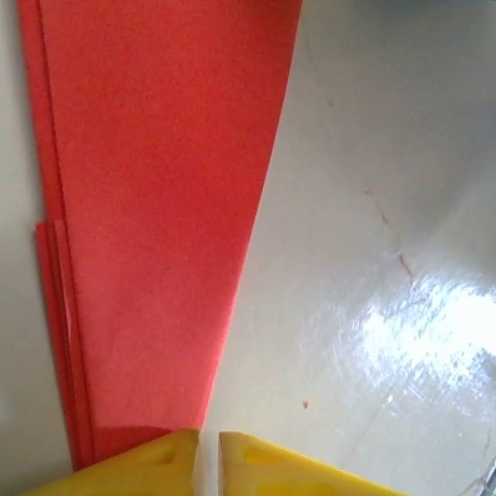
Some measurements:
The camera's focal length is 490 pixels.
Q1. how far the paper located at (162, 163) from gripper fingers
In centimeters, please.
A1. 5.5 cm from the fingertips.

